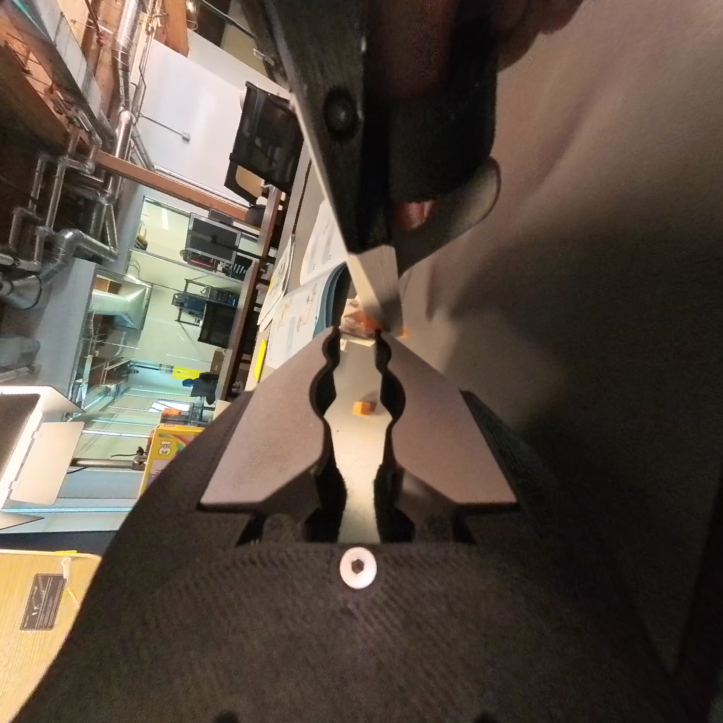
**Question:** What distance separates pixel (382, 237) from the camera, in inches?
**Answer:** 3.8 in

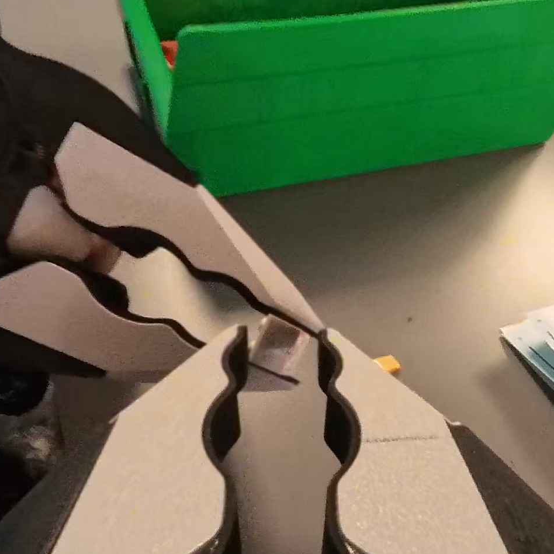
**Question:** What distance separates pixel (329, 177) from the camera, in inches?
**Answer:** 13.3 in

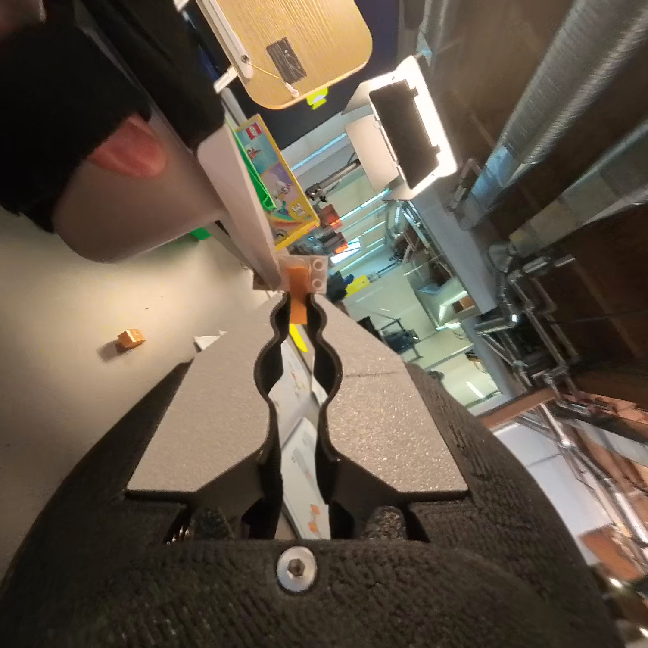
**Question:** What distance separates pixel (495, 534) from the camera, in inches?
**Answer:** 2.3 in

